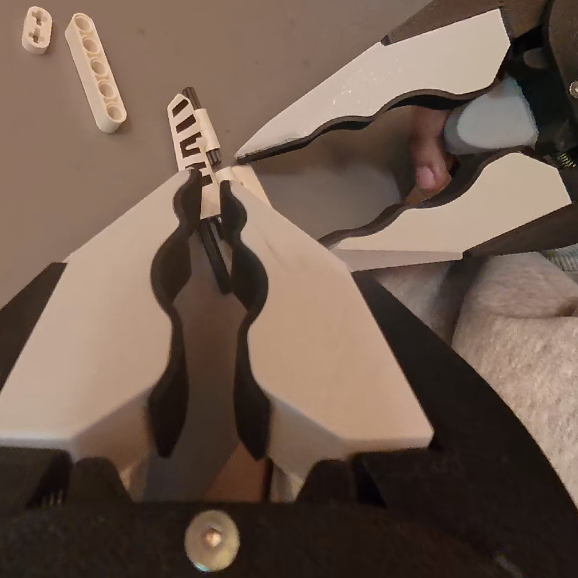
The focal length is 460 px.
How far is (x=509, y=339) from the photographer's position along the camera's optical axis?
0.727 ft

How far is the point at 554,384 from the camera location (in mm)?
210

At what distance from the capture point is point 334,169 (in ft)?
0.731

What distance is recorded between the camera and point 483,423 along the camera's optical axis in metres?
0.075

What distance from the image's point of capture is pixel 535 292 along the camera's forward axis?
265 millimetres

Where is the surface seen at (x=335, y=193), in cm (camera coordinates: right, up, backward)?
(2.0, 4.8, -21.8)

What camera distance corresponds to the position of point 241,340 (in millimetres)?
82

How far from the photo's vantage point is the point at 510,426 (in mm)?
75

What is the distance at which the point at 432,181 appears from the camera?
22.9 cm

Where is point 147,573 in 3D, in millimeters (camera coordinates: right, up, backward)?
(-15, -29, -50)

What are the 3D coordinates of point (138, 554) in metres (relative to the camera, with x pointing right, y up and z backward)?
(-0.017, -0.027, -0.052)

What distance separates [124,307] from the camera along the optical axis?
83 mm
